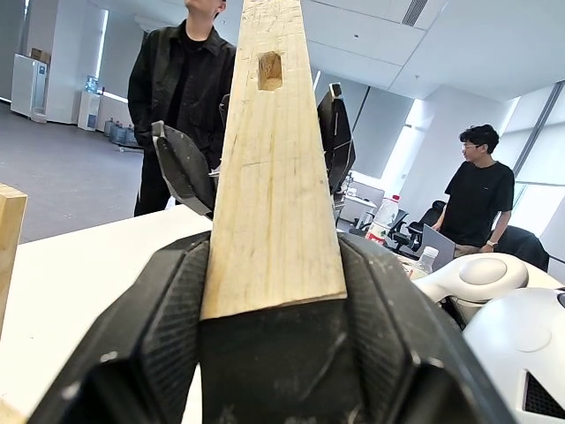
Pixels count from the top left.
Q: What's the z-distance of pixel (229, 261) from the camera?
A: It's roughly 3.2 inches from the lens.
Q: Pixel (252, 311) is how far from the camera?
A: 2.9 inches or so.
Q: Find the depth of pixel (252, 209).
A: 3.6 inches.
Q: How far off is pixel (280, 76) from whoever took this picture?
A: 5.2 inches, roughly.
Q: From where this photo was taken, how far away is pixel (173, 403)?
A: I'd estimate 2.5 inches.
Q: Seen from the camera, which is farther off, pixel (161, 271) or pixel (313, 166)?
A: Looks like pixel (313, 166).
Q: So how far is pixel (252, 311) from pixel (280, 76)?
A: They're about 4.5 inches apart.
